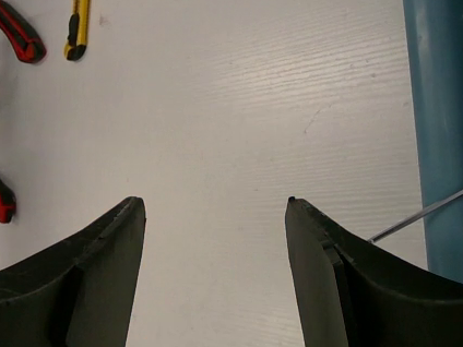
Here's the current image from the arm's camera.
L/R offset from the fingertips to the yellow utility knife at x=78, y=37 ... Left 16 centimeters
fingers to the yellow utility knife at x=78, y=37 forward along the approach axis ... 33 centimeters
